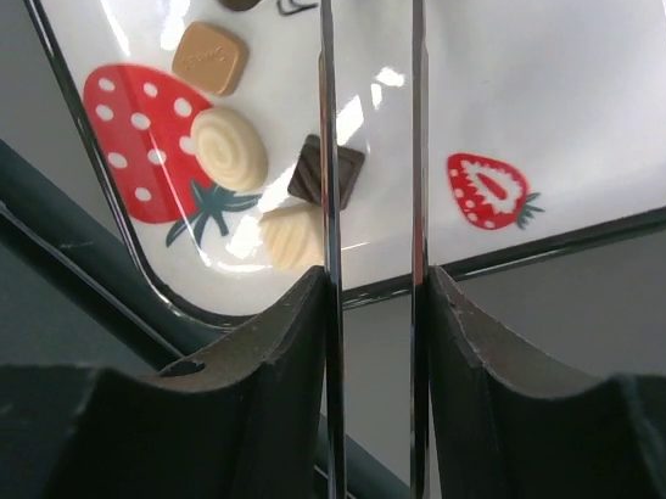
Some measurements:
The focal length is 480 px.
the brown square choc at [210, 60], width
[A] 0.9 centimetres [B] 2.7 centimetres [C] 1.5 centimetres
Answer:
[B] 2.7 centimetres
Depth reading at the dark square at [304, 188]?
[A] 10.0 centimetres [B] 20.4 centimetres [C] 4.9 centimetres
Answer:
[B] 20.4 centimetres
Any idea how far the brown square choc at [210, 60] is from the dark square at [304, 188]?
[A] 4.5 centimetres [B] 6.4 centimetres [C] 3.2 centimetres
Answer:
[B] 6.4 centimetres
